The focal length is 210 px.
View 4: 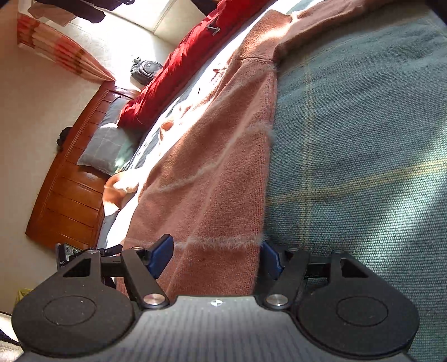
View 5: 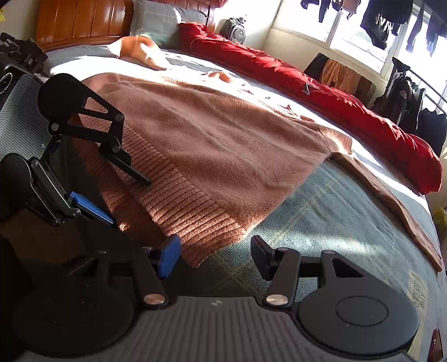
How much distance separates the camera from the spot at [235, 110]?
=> 35.4 cm
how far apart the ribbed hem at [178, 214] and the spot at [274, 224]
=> 9.6 cm
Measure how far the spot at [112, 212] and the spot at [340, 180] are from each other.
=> 34.5 cm
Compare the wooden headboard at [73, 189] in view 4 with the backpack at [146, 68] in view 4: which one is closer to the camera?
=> The wooden headboard
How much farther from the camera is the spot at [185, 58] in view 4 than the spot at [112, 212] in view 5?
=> 56.6 cm
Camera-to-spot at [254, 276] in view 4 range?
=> 12.7 cm
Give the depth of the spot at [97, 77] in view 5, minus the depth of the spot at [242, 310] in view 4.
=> 28.7 cm
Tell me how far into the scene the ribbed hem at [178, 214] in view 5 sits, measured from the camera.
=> 18.1 cm
